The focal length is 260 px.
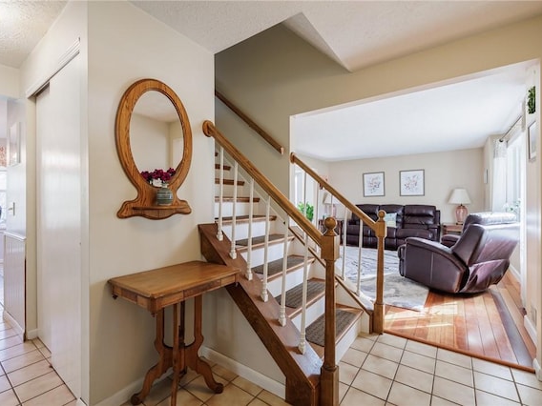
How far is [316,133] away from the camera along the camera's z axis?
4.77 meters

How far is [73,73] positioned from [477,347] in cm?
337

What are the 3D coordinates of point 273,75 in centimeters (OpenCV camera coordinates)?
(3, -141, 284)

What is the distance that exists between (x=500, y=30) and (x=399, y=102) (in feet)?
4.94

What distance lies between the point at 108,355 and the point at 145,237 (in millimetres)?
669

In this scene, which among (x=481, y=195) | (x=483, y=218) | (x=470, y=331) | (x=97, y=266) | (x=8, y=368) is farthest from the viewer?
(x=481, y=195)

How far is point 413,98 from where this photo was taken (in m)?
3.14

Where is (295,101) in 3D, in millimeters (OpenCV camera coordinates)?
(254, -1061, 2683)

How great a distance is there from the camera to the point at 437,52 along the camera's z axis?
198 centimetres

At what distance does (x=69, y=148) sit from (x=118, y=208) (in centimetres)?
49

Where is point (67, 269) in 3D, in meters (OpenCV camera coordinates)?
(-1.23, 0.40, 1.55)

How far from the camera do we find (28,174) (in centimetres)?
210

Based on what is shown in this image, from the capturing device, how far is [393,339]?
2.14 m

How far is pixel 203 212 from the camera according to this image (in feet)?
6.32

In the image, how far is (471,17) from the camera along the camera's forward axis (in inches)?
67.2

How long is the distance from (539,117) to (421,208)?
4.89 metres

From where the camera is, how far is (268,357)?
158 centimetres

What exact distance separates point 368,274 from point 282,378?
2692 millimetres

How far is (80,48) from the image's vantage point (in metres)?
1.39

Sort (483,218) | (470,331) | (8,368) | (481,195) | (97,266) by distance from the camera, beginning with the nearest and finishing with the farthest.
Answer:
(97,266), (8,368), (470,331), (483,218), (481,195)

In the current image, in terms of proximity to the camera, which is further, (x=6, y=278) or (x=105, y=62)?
(x=6, y=278)

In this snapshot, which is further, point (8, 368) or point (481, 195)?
point (481, 195)
